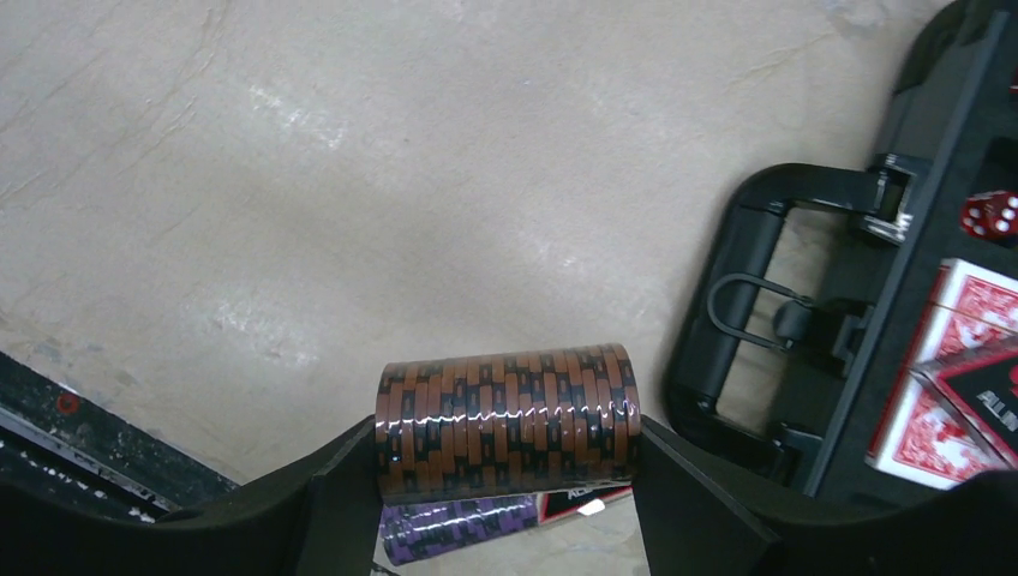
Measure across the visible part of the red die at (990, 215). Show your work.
Real size ≈ 1.9 cm
Edges: (990, 192), (990, 238)
Size in the image = 238 − 192 = 46 px
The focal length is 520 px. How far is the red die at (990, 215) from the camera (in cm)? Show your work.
Distance from the camera = focal length × real size ÷ size in the image = 520 × 1.9 ÷ 46 = 21.5 cm
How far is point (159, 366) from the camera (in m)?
0.246
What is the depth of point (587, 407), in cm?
13.3
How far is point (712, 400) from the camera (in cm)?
24.0
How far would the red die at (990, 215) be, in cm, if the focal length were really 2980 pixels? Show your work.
Distance from the camera = focal length × real size ÷ size in the image = 2980 × 1.9 ÷ 46 = 123.1 cm
